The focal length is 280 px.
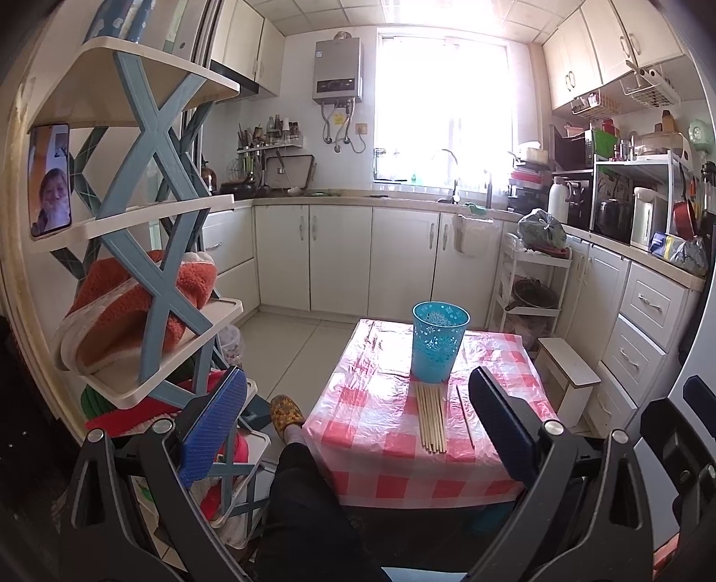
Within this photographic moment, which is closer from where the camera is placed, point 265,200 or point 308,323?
point 265,200

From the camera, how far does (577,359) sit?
2.939ft

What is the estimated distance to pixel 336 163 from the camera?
1936 millimetres

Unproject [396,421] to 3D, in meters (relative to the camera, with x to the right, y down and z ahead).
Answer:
(0.078, 0.252, 0.484)

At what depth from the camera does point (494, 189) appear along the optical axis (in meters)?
1.816

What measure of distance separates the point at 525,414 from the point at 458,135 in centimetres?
219.3

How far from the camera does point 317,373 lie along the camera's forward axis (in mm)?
1306

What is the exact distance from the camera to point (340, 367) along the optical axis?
2.123 ft

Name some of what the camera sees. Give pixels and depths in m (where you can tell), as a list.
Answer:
- upright blue perforated cup (439, 343): 0.555 m
- small table (381, 470): 0.414 m
- blue-and-white shelf rack (148, 233)
- small white stool (568, 381): 0.800 m

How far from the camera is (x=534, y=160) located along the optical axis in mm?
1415

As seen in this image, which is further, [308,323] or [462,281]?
[308,323]

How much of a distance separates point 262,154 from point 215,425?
2.221 m

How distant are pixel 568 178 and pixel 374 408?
5.793ft

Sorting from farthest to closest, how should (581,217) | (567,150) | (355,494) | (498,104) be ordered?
(498,104), (567,150), (581,217), (355,494)

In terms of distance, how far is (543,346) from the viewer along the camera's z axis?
40.58 inches

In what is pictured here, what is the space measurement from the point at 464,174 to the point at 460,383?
1.742 m

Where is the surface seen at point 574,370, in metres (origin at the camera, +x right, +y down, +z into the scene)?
(0.895, 0.326, 0.831)

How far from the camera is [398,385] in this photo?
59.5 centimetres
